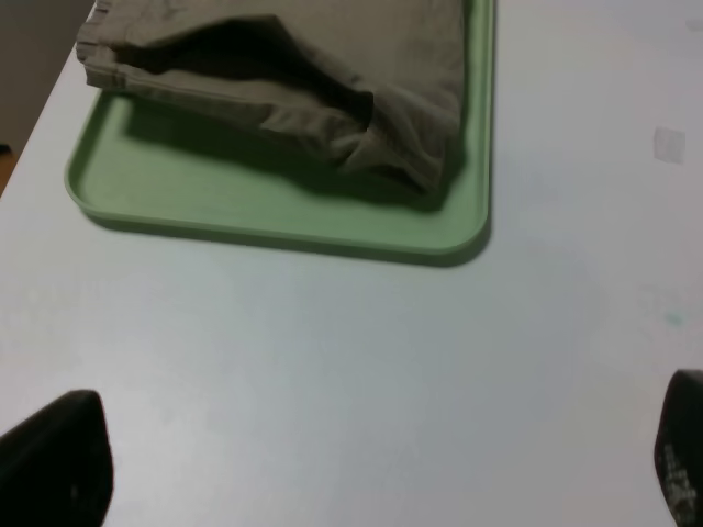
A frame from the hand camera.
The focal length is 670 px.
Tell me if the spot at <47, 221> is beyond 30 cm from the camera. Answer yes or no. Answer: Yes.
the mint-green tray near <276, 214> further than 90 cm from cam
Answer yes or no. Answer: No.
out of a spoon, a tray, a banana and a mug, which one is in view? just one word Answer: tray
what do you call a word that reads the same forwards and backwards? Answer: it's called a palindrome.
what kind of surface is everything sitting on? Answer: a smooth white tabletop
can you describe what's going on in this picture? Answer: a folded piece of brownish-grey fabric is lying in a shallow green tray near the top of a white table. dark gripper fingers poke in at the bottom left and right edges, and the table between them is mostly empty.
Depth check: which is nearer the camera, the spot at <679, 322> or the spot at <638, 35>? Answer: The spot at <679, 322>.
the spot at <360, 491> or the spot at <240, 197> nearer to camera Answer: The spot at <360, 491>.
